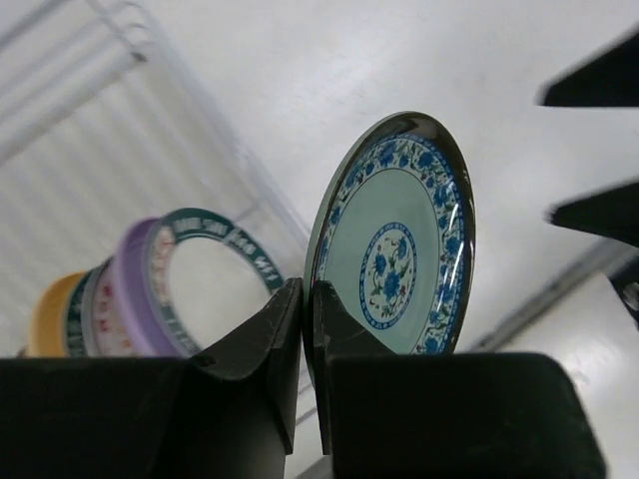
Query: How far away from the viewer does the point at (x=240, y=132) sit?
A: 42 cm
B: 80 cm
Result: A
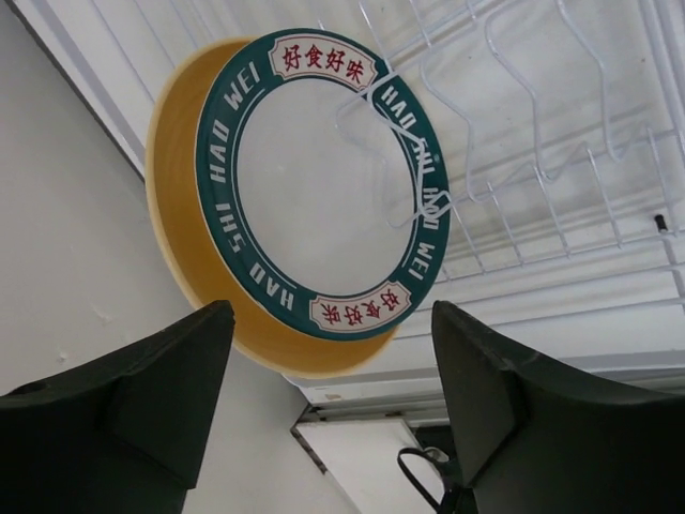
Query: How far away from the viewer does the point at (x=78, y=439) sit?
A: 3 cm
B: 7 cm
Result: B
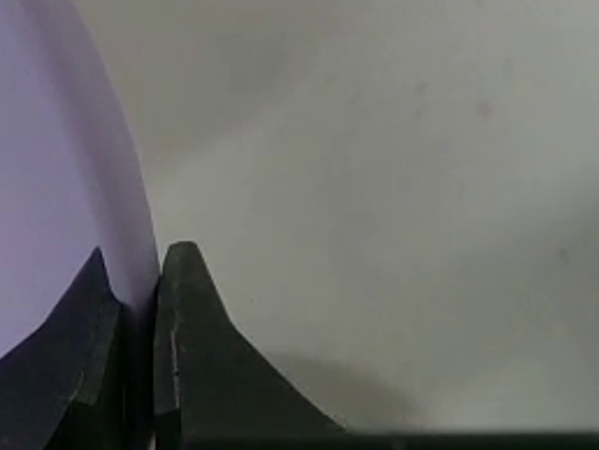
Query: How far away from the viewer does the point at (x=500, y=339) sit?
A: 203 cm
B: 27 cm
C: 53 cm
D: 104 cm
Result: B
